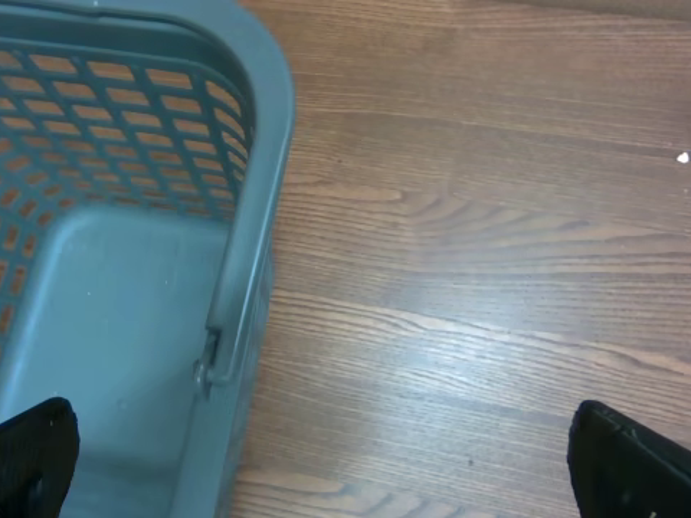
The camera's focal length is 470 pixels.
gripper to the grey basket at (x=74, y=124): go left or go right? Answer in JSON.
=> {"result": "left"}
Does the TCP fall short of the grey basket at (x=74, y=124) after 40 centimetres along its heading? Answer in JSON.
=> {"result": false}
